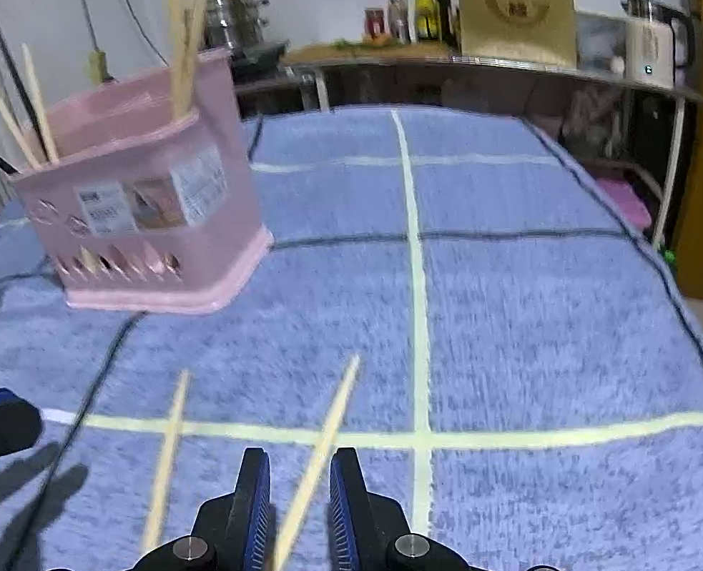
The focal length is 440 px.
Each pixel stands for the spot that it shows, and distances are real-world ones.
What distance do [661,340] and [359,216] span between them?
0.219 meters

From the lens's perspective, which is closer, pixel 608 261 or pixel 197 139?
pixel 197 139

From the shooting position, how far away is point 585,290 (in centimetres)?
22.7

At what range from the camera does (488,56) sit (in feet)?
3.231

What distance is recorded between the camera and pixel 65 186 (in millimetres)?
216

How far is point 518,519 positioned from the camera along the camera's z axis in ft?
0.435

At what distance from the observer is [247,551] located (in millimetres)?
72

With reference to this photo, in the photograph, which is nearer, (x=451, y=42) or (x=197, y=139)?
(x=197, y=139)

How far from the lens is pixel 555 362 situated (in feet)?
0.620

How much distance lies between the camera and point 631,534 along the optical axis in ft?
0.388

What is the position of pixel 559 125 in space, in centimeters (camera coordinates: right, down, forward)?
(69.7, -54.9, 128.4)

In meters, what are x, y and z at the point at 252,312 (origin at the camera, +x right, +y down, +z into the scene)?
(-0.055, 0.015, 0.239)

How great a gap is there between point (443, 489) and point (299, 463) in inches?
2.25

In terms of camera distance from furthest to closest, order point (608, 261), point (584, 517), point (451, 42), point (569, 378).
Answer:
1. point (451, 42)
2. point (608, 261)
3. point (569, 378)
4. point (584, 517)

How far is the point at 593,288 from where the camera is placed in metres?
0.228

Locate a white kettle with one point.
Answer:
(653, 45)

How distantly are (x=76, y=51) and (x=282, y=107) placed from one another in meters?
0.704

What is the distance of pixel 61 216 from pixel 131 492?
178 mm

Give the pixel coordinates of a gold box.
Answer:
[514,2]
